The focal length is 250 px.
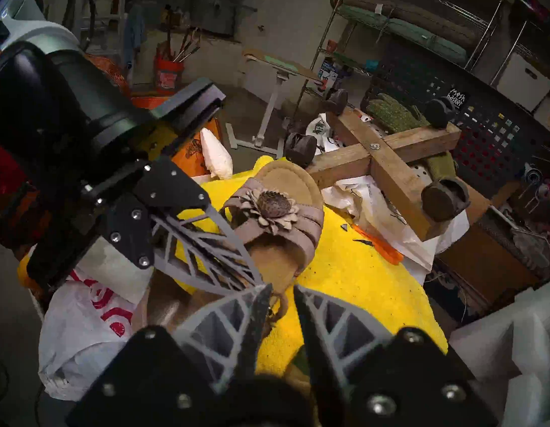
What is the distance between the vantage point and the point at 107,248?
221 millimetres

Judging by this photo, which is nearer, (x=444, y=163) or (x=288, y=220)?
(x=288, y=220)

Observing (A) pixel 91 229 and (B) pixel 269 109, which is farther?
(B) pixel 269 109

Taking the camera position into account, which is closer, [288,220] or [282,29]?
[288,220]

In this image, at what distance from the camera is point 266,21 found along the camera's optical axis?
9.385 ft

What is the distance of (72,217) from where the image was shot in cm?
11.2

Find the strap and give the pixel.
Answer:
(280, 308)

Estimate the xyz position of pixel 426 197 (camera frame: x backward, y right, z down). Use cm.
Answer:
(-27.4, 17.9, -2.0)

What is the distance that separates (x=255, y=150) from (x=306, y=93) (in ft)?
3.005

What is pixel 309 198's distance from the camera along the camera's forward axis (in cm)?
26.4

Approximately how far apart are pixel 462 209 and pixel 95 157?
32.4cm

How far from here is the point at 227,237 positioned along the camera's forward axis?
13.4cm

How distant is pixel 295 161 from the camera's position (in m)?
0.362

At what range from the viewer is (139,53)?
237.5cm

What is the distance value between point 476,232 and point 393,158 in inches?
59.51

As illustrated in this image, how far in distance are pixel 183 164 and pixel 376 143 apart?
1.052 feet

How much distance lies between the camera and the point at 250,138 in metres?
2.415

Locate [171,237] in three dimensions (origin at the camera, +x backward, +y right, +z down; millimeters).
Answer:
(-126, -54, 12)
